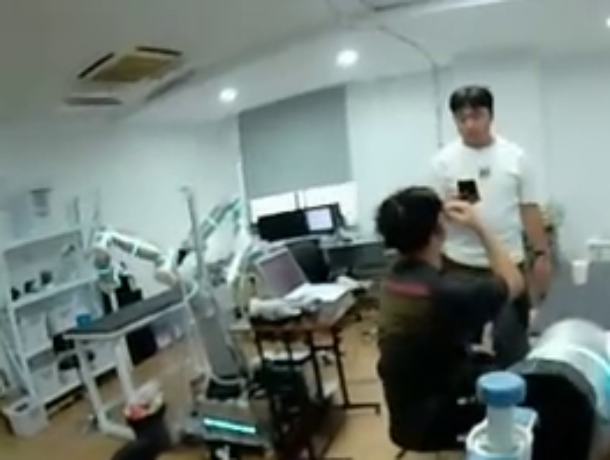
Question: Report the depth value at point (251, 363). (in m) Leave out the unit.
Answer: 3.1

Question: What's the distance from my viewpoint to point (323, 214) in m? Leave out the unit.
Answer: 5.6

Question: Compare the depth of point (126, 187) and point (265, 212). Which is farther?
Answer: point (265, 212)

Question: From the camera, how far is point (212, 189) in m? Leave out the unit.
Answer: 6.2

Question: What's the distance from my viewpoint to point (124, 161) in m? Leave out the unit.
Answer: 5.1

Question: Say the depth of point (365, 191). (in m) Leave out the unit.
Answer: 5.6

